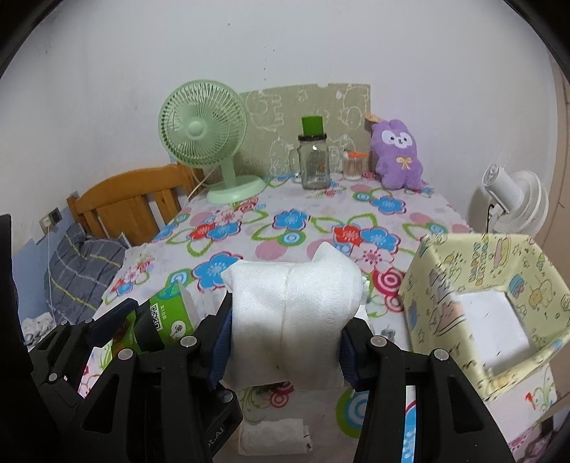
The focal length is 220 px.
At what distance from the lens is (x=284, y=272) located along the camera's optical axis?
3.95 inches

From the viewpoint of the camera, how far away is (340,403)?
0.157m

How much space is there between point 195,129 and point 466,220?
38.32 inches

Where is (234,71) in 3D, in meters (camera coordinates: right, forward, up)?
(-0.144, 0.492, 0.513)

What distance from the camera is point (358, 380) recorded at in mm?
62

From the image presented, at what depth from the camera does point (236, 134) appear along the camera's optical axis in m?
0.433

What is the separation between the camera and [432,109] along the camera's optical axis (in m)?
0.467

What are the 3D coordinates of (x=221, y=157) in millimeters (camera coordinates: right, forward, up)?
(-143, 469, 203)

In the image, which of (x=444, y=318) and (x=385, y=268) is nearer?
(x=444, y=318)

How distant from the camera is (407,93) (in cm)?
46.1

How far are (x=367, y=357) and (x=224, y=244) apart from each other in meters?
0.356

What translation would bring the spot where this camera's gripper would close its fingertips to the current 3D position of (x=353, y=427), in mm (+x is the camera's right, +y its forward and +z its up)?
(60, 5, -123)

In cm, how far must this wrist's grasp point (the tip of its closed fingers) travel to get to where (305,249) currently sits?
22.6

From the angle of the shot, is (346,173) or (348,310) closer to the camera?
(348,310)

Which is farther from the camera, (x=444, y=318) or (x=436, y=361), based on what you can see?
(x=444, y=318)

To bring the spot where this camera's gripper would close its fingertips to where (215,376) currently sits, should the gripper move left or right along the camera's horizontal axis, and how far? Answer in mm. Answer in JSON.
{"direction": "left", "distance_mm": 26}

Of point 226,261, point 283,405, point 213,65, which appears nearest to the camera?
point 283,405

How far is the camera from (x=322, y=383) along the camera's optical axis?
0.088m

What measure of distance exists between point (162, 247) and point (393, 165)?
22.70 inches

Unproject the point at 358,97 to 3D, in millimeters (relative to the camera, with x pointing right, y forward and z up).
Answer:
(218, 505, 424)

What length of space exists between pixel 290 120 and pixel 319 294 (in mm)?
621

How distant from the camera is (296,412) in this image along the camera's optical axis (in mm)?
156

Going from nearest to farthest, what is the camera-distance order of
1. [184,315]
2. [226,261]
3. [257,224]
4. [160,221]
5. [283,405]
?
[184,315], [283,405], [226,261], [257,224], [160,221]

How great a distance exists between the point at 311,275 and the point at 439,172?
2.487 ft

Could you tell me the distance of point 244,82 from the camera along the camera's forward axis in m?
0.513

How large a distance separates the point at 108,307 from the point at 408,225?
0.568 metres

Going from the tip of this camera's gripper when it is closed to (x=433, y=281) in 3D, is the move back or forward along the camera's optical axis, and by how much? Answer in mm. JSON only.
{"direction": "forward", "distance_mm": 21}
